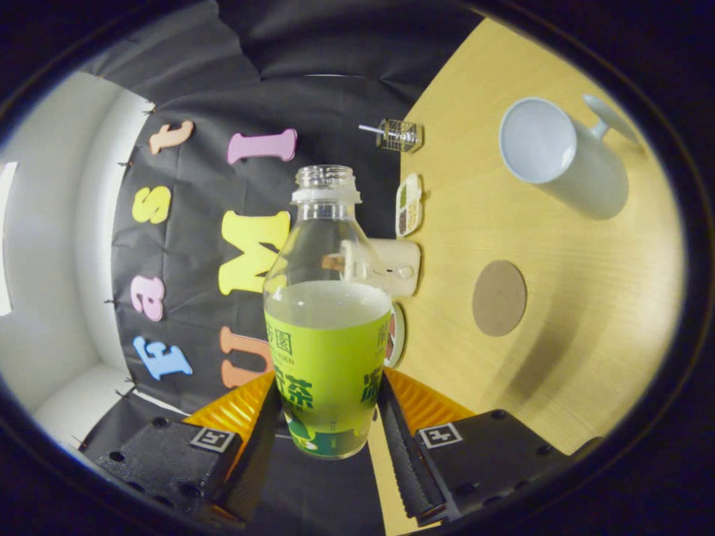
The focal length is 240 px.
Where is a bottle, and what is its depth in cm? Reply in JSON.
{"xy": [328, 306], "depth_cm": 9.8}
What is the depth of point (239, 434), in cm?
7.0
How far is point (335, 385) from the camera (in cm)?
10.2
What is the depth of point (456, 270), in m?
0.427
